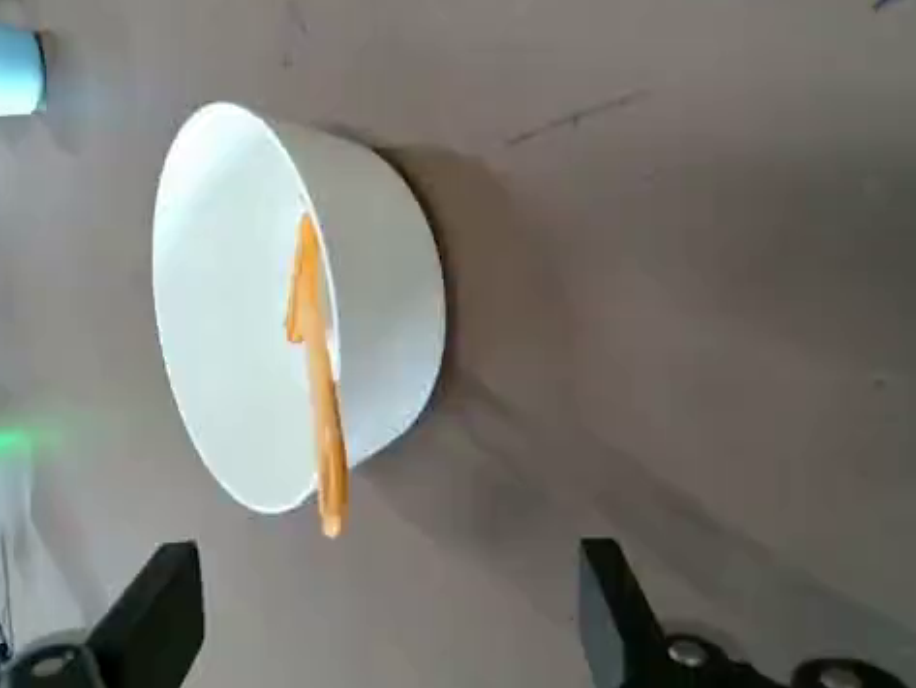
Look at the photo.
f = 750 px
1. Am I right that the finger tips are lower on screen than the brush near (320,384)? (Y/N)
Y
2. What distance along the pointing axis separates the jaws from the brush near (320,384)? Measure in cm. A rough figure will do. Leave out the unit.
3
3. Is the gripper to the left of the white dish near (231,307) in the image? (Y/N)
N
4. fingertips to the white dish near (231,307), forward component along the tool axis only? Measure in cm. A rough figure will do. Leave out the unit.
11
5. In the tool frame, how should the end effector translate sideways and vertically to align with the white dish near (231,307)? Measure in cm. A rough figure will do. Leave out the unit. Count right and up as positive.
[-6, 4]
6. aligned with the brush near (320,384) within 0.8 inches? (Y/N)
N
